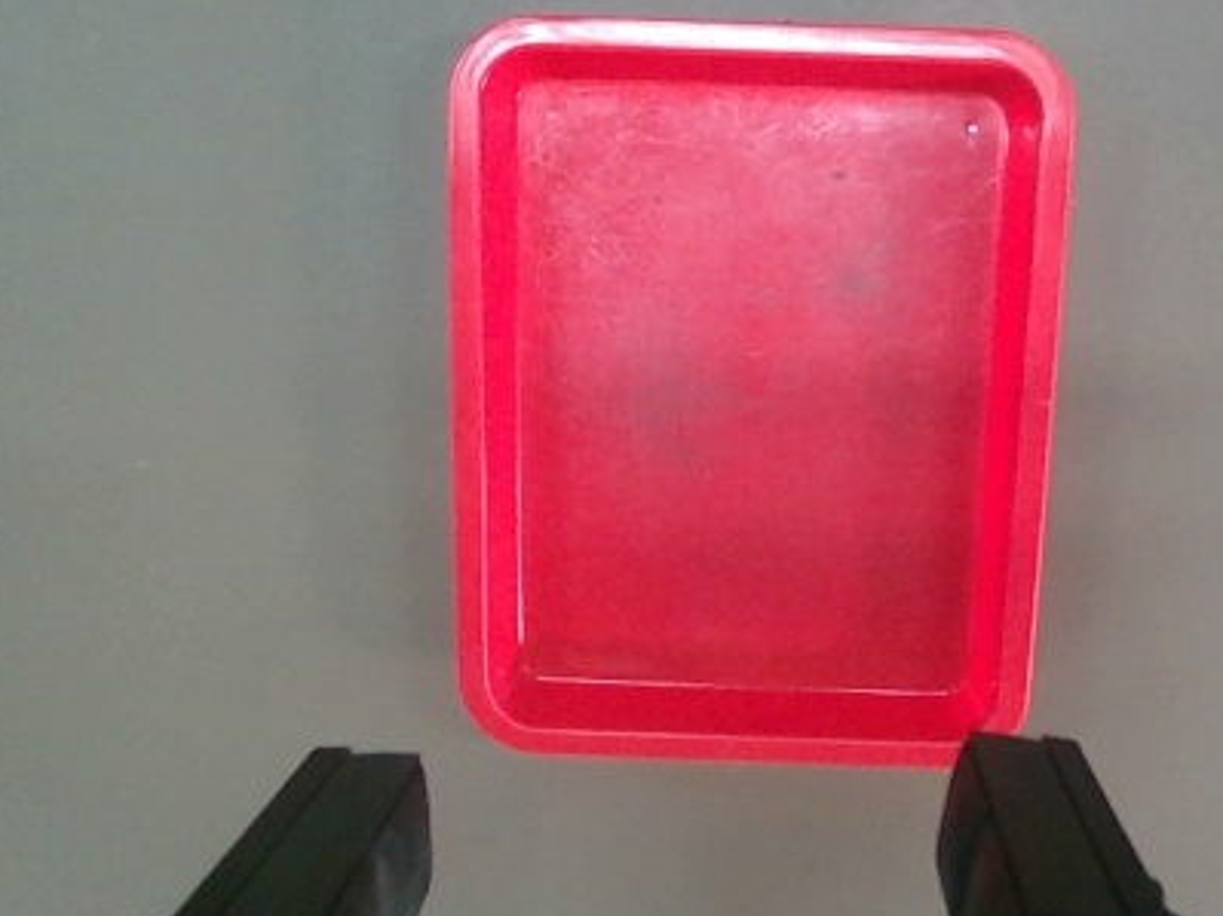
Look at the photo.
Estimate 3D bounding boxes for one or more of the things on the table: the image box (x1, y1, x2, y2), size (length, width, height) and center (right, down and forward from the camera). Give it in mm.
1. red plastic tray: [451, 18, 1073, 763]; [333, 265, 28]; [64, -23, 537] mm

